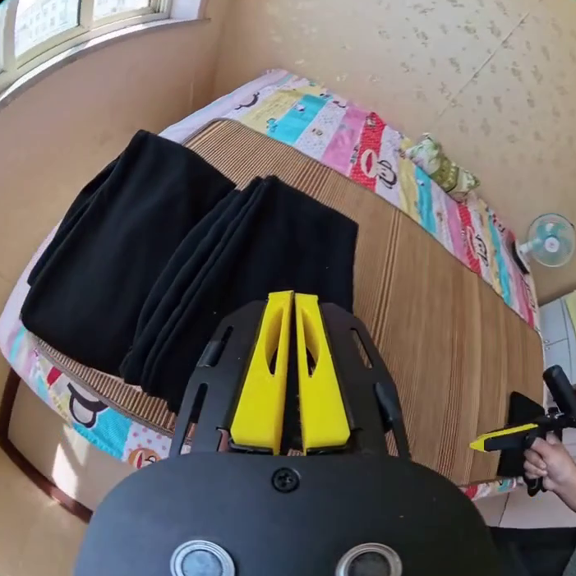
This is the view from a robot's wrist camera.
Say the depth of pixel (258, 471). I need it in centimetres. 4.6 cm
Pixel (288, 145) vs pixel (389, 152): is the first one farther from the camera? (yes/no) no
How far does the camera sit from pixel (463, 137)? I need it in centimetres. 86.1 cm
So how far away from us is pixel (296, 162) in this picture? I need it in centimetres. 63.7 cm
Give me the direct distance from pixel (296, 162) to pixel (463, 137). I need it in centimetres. 102.2 cm
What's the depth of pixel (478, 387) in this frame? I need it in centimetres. 58.8 cm
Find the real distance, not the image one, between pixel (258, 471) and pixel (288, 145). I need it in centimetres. 79.1 cm
